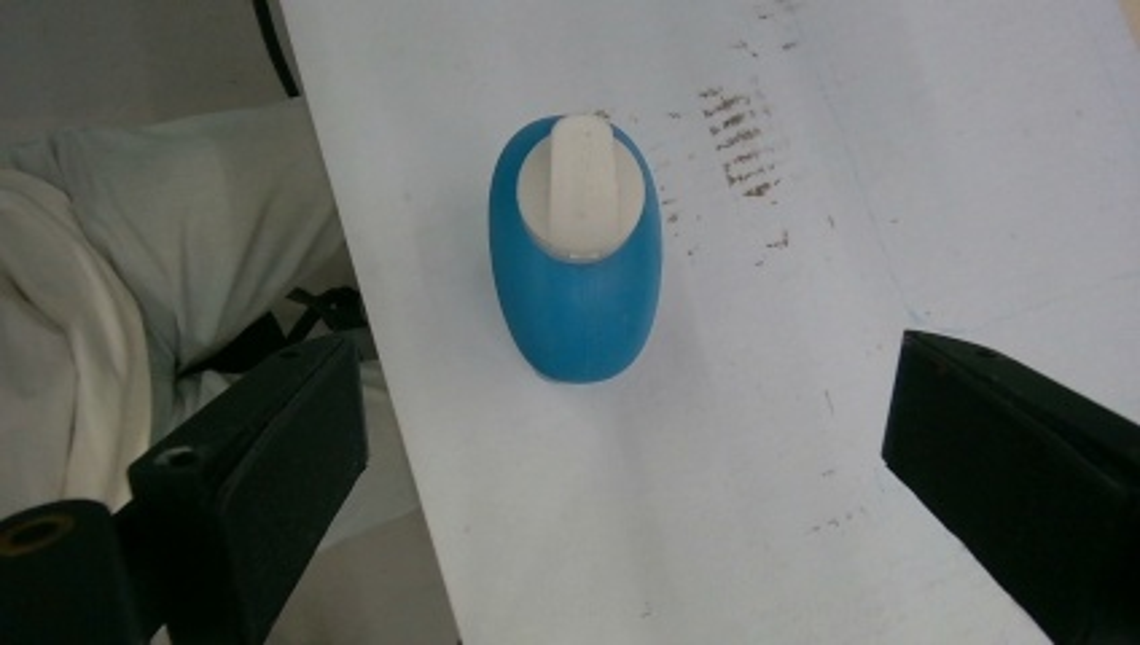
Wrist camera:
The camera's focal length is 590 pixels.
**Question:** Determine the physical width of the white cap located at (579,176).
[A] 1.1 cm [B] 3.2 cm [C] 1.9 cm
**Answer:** B

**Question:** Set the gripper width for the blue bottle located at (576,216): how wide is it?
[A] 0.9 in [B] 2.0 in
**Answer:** B

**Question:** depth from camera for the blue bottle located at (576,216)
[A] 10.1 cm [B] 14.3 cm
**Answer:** B

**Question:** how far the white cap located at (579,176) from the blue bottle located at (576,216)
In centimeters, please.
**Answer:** 1.0 cm.

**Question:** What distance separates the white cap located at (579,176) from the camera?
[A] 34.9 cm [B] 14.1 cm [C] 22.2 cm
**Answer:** B

